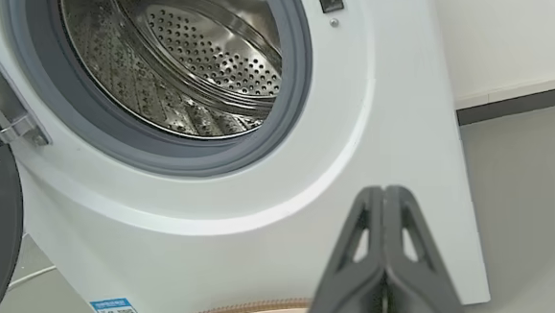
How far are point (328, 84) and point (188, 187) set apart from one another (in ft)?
0.790

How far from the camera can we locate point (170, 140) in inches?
27.20

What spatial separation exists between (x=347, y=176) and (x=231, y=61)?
478 mm

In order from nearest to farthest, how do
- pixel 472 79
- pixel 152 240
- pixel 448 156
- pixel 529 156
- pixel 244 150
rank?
pixel 448 156 < pixel 244 150 < pixel 152 240 < pixel 529 156 < pixel 472 79

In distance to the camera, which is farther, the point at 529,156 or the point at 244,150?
the point at 529,156

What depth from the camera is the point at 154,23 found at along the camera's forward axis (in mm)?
961

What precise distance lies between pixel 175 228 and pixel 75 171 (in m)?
0.146

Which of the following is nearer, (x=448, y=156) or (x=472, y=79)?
(x=448, y=156)

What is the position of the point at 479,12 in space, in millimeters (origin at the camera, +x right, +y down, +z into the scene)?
(434, -318, 976)

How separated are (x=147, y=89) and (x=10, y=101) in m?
0.323

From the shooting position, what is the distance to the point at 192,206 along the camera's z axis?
0.662m

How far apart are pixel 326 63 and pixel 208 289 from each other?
1.276ft

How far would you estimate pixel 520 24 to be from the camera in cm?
96.5

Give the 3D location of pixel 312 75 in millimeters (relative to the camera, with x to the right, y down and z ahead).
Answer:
(39, -89, 526)

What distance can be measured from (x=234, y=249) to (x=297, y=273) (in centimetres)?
9.2

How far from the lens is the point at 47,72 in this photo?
616 millimetres

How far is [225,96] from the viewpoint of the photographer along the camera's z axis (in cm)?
99.7

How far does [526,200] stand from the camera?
808 millimetres

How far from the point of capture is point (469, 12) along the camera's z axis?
982 mm

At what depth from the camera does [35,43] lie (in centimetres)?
60.2

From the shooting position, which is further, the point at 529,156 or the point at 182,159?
the point at 529,156

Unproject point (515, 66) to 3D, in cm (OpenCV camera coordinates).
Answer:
(54.1, -21.1, 101.4)

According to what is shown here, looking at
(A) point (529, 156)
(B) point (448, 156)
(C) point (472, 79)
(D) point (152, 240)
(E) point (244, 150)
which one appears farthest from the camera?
(C) point (472, 79)
